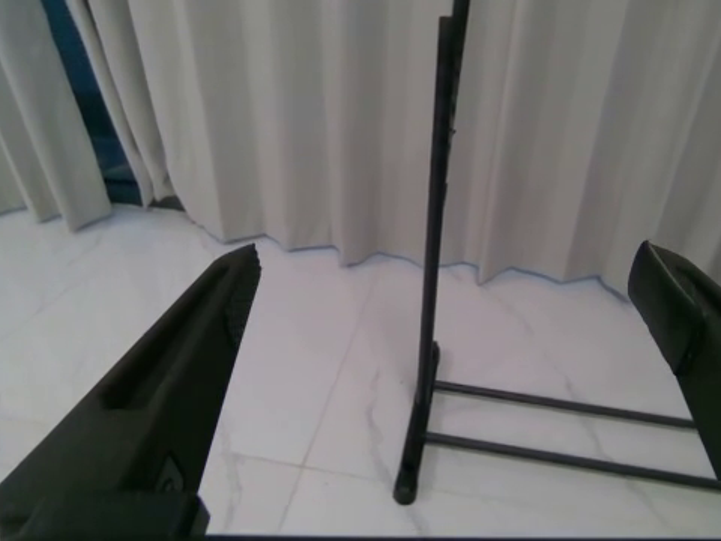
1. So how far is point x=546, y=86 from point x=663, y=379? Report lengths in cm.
76.3 cm
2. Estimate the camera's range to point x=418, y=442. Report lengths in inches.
35.7 in
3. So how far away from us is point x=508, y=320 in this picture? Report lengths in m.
1.273 m
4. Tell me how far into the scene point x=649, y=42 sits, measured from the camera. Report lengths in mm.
1065 mm
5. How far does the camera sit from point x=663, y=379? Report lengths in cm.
107.7 cm
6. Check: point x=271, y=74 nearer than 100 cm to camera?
nope
